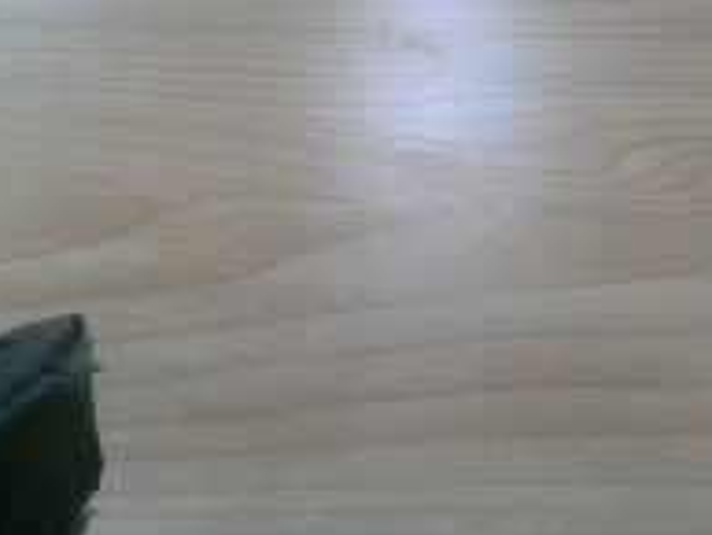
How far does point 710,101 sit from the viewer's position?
201mm

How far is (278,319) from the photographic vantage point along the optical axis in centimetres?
14.8

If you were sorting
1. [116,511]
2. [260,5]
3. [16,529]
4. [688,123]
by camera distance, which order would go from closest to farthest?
[16,529]
[116,511]
[688,123]
[260,5]

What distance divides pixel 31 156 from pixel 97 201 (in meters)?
0.02

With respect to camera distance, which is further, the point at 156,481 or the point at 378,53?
the point at 378,53

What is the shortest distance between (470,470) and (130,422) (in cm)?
5.6

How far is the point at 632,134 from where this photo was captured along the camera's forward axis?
0.624 feet

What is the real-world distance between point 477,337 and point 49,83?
0.402ft

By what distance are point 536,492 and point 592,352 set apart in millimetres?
32

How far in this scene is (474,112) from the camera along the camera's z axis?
0.19 meters

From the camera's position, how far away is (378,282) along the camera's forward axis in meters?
0.15

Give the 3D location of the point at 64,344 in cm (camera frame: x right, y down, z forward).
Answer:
(-3.1, 0.8, 8.6)

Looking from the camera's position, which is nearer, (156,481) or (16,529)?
(16,529)

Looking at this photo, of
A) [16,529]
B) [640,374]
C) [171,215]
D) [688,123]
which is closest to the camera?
[16,529]

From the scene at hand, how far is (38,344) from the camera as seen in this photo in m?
0.08

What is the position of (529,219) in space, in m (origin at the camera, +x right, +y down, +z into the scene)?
(0.036, -0.010, 0.169)

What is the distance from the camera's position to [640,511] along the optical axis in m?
0.12

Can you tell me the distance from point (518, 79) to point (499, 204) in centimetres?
4.8

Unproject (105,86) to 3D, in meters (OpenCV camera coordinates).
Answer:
(-0.061, -0.043, 0.195)

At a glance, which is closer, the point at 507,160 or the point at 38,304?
the point at 38,304

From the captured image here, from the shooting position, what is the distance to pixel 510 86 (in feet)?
0.66

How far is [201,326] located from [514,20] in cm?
13.1

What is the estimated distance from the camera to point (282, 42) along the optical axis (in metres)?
0.21
